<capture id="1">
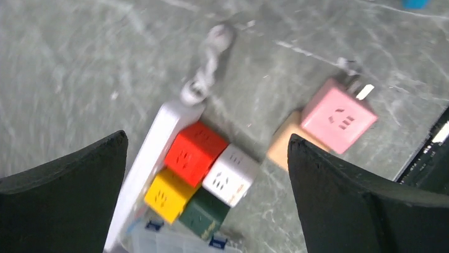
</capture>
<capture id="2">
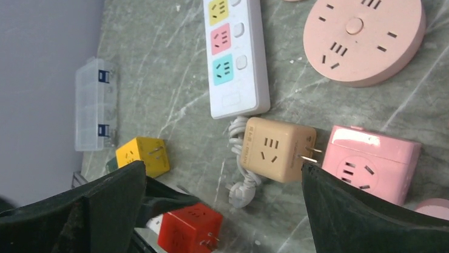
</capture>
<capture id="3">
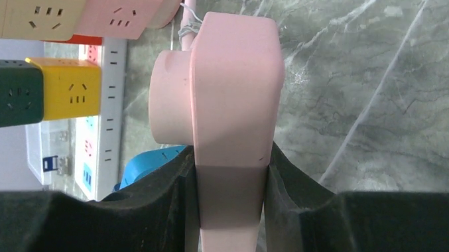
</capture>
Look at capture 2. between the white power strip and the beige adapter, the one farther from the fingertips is the white power strip.
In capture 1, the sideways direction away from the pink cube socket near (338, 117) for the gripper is left.
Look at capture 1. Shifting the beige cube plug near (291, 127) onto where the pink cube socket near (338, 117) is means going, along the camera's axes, 5cm to the right, 1cm up and 2cm back.
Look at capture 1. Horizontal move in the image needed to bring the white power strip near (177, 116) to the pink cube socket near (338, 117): right.
